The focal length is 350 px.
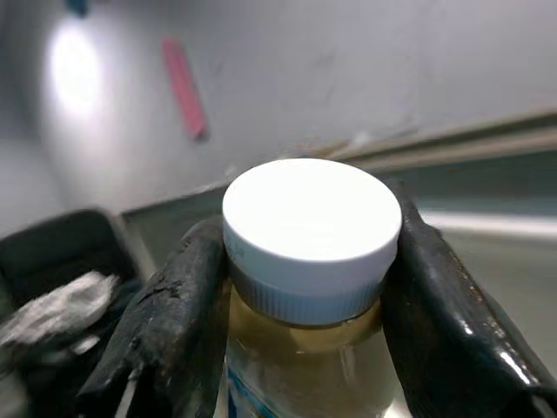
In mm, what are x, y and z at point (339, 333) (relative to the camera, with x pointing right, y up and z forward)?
(13, -27, 73)

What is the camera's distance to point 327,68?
932mm

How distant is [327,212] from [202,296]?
1.16 inches

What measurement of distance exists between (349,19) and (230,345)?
0.95m

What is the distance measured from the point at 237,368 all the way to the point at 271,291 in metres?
0.04

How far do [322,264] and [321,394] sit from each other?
40mm

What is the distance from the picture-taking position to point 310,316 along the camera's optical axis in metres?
0.07

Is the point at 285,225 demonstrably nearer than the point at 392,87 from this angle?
Yes

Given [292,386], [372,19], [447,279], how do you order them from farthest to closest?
[372,19]
[292,386]
[447,279]

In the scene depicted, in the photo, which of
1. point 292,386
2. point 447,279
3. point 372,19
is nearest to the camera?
point 447,279

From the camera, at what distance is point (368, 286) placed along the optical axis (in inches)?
2.63

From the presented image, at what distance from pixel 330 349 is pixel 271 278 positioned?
24mm

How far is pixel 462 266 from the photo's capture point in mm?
66

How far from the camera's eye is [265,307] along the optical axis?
2.77 inches

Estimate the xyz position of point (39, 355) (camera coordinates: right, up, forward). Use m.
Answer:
(-0.631, -0.403, 0.925)

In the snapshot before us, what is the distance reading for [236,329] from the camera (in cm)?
8.1

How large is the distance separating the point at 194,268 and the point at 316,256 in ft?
0.08

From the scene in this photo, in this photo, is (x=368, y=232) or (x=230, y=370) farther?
(x=230, y=370)

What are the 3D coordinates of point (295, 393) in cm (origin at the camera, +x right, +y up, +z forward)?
(0.4, -4.5, 8.2)

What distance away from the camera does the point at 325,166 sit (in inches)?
3.48

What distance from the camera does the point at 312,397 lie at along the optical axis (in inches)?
3.24

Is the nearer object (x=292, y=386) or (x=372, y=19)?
(x=292, y=386)

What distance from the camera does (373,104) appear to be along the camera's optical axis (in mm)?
896
